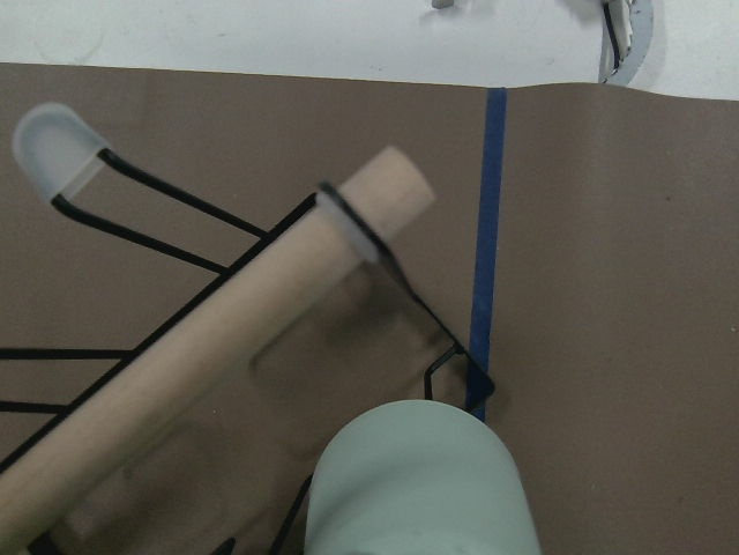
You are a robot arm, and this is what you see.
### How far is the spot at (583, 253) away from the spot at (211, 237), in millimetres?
192

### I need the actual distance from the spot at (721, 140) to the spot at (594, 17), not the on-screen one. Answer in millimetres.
165

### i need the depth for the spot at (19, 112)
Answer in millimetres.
305

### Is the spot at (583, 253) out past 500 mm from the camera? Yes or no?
no

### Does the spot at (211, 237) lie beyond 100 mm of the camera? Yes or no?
yes

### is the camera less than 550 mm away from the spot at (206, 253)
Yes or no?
yes

